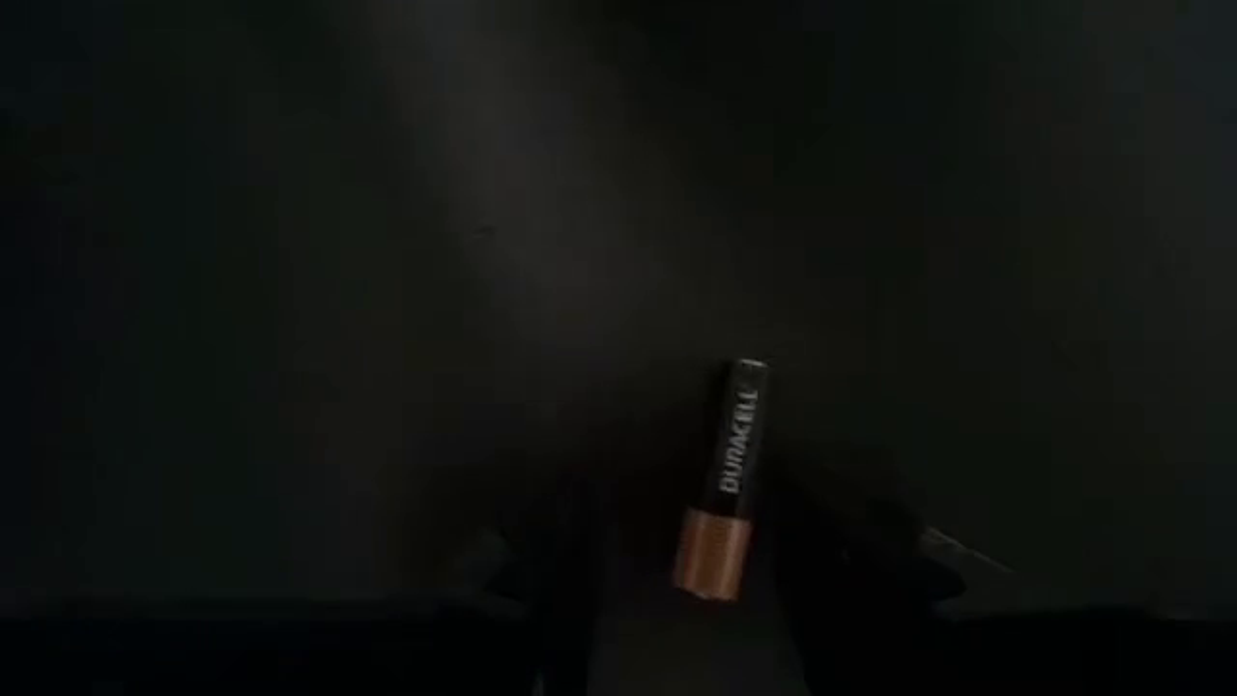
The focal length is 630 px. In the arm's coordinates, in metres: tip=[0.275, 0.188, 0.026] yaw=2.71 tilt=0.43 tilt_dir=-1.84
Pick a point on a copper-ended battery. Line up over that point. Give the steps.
Copper-ended battery: at (721, 505)
Where the gripper would land: (683, 442)
Gap right in the picture ~ 0.009 m
Gap up in the picture ~ -0.014 m
Picture right, in the arm's axes = (cos(yaw), sin(yaw)) = (cos(2.71), sin(2.71)) = (-0.908, 0.418)
Picture up, in the arm's axes = (-sin(yaw), cos(yaw)) = (-0.418, -0.908)
Move = gap right * picture right + gap up * picture up = 0.009 * (-0.908, 0.418) + (-0.014) * (-0.418, -0.908) = (-0.002, 0.016) m
Goal = tip + move = (0.275, 0.188) + (-0.002, 0.016) = (0.273, 0.204) m
Length of the move = sqrt((-0.002)**2 + 0.016**2) = 0.016 m
Lined up before moving (within 0.02 m)? 0.016 < 0.02, so yes
